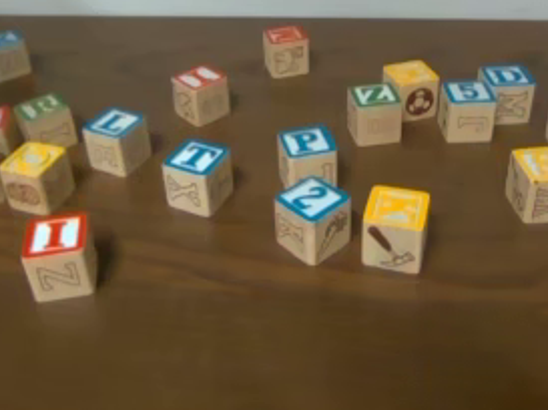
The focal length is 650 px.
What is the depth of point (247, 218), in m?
0.376
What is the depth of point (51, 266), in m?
0.319
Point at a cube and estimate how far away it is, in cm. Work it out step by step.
Pixel: (314, 206)
Edges: (313, 177), (313, 264)
Size in the image = 264 - 177 = 87 px
Real size ~ 4.5 cm
Depth = focal length * real size / size in the image = 650 * 4.5 / 87 = 33.6 cm
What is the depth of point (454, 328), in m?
0.303
